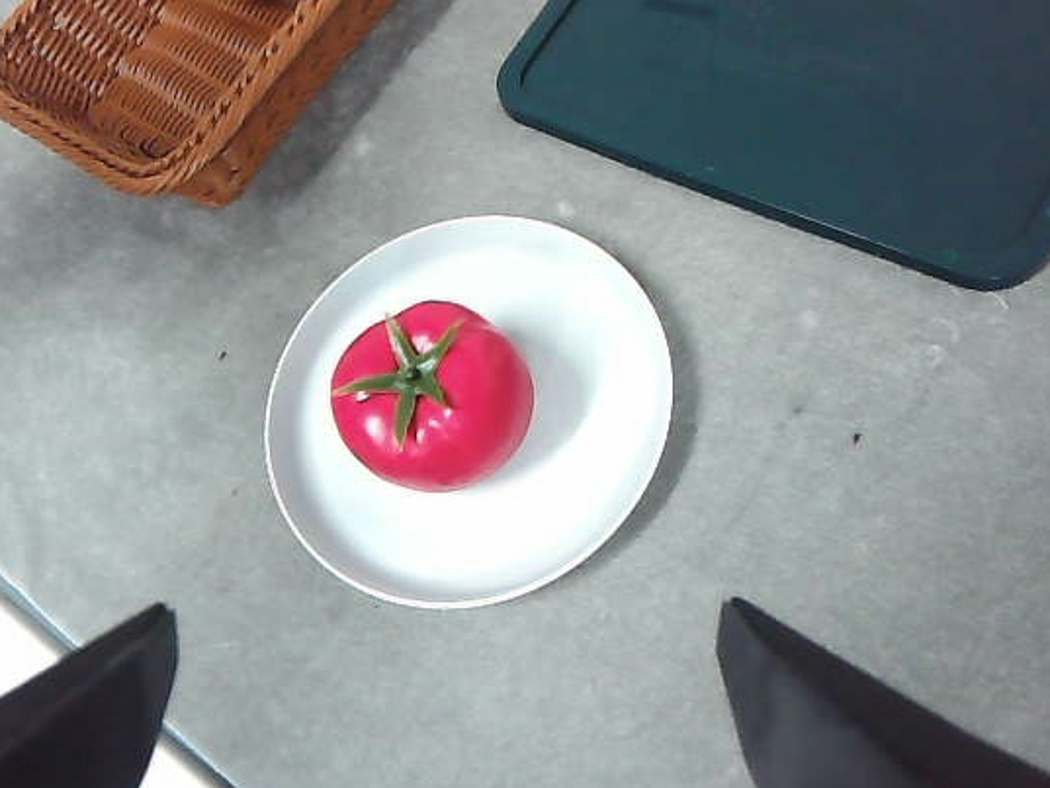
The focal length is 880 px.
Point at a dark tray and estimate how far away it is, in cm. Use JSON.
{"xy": [855, 96], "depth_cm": 40.1}
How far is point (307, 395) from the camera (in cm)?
42.7
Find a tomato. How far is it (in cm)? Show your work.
Location: (435, 386)
Opposite edges: (365, 330), (499, 464)
Span in the image = √((499 − 365)² + (464 − 330)²) = 190 px
Physical span ≈ 8.1 cm
Distance from the camera = focal length × physical span / span in the image = 880 × 8.1 / 190 = 37.5 cm
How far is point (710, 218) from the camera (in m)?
0.405
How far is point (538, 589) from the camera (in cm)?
36.7
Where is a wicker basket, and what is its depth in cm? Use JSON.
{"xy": [165, 83], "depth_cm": 53.5}
